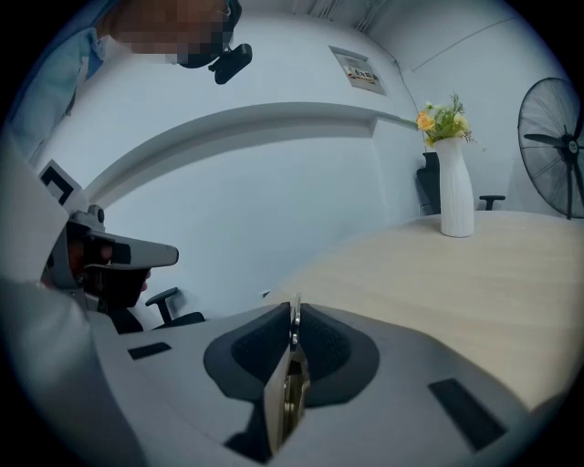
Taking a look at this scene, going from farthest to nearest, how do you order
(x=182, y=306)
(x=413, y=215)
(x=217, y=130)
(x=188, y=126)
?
(x=413, y=215), (x=182, y=306), (x=217, y=130), (x=188, y=126)

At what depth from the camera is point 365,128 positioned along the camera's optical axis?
899 mm

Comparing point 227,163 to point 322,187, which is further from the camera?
point 322,187

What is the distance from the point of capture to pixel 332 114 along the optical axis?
774mm

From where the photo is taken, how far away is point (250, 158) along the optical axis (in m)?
0.741

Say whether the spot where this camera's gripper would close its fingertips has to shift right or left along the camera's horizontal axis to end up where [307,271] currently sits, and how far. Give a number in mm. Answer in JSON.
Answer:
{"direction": "right", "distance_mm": 39}

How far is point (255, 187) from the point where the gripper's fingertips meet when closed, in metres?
0.774

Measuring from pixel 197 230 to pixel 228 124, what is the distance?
663mm

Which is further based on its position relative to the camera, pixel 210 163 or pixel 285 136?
pixel 285 136

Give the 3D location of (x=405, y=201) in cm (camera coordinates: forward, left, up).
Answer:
(98.3, -96.3, 28.0)

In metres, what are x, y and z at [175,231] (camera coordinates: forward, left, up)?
(0.684, 0.723, 0.013)

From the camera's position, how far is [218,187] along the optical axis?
71.9cm

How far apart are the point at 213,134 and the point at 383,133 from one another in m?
1.238

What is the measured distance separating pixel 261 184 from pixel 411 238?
29.99 inches

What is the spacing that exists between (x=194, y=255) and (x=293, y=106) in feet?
3.530

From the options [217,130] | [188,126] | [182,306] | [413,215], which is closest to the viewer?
[188,126]

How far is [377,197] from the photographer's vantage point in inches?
39.28

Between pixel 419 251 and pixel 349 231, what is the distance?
73.5 centimetres

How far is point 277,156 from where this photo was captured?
30.65 inches

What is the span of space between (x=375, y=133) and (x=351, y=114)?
10.48 inches

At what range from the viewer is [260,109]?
604 mm

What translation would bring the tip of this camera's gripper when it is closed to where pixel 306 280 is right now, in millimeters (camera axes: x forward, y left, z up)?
(171, -32, -46)

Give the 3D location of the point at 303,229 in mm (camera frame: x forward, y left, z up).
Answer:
(879, -58, 25)

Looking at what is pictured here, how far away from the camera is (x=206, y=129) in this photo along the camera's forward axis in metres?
0.616

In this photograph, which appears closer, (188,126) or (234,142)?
(188,126)

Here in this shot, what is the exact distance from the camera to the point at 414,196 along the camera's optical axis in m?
1.002

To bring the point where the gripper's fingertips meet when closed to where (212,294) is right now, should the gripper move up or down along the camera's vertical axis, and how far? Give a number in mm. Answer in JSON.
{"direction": "down", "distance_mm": 351}
